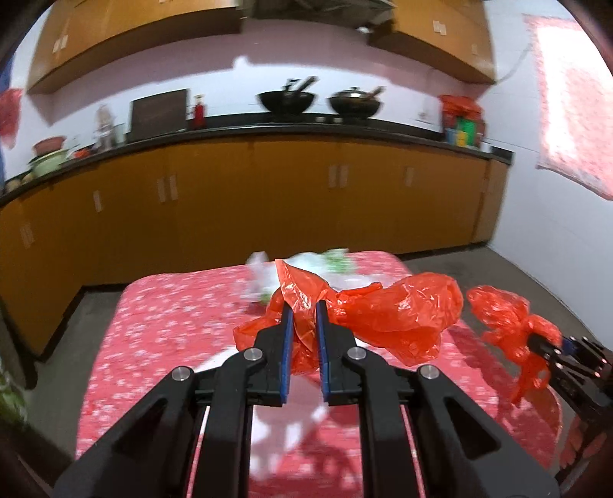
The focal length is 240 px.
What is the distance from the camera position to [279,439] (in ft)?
0.550

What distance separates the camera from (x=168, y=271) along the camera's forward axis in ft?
3.399

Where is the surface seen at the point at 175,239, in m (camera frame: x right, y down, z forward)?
(-0.606, -0.046, 0.975)

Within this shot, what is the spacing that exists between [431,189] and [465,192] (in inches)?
13.07

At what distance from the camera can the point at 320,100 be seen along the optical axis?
133.8 cm

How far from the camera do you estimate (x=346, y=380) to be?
68 millimetres

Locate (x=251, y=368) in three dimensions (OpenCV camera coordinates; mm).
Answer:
(-18, 40, 70)

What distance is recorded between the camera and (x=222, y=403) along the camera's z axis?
0.173 ft

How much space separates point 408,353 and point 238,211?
98.2cm

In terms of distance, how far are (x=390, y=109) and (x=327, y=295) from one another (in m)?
1.818

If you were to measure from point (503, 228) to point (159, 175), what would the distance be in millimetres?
2357

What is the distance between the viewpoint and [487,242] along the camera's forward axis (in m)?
1.626

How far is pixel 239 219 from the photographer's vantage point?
40.10 inches

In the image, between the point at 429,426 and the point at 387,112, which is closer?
the point at 429,426

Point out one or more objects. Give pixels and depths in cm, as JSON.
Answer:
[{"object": "orange plastic bag", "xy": [383, 310], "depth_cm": 10.9}]

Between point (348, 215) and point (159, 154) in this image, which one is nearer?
point (159, 154)

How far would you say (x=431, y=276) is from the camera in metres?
0.123

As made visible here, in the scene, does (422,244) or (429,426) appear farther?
(422,244)
